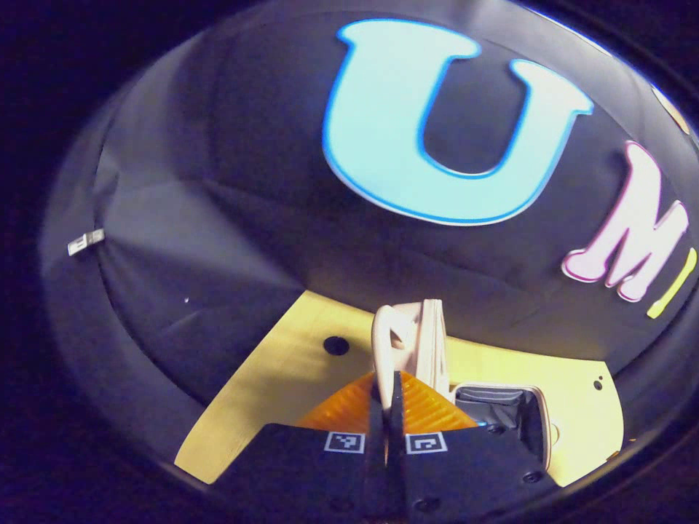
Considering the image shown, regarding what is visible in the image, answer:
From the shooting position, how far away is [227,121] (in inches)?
10.38

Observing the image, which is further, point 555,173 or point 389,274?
point 389,274

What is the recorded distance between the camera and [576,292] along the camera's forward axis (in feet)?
0.929

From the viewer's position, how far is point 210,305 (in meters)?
0.481

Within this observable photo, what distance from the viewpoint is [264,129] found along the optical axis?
263mm

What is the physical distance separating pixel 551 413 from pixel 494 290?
45.2cm

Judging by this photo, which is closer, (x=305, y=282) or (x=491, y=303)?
(x=491, y=303)

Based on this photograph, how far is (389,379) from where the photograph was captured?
0.109 m

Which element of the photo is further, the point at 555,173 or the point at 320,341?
the point at 320,341

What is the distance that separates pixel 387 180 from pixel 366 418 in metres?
0.262

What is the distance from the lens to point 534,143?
0.173 m

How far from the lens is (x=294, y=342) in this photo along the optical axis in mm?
475

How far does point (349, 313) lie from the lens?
1.894 feet

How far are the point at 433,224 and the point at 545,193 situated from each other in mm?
164

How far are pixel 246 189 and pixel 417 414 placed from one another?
40.0 centimetres

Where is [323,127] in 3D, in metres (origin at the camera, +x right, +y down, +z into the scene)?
(-0.038, -0.182, 0.237)

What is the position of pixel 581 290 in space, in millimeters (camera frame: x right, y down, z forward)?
(437, 60, 276)

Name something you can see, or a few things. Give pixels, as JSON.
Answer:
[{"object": "lid", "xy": [432, 343]}]
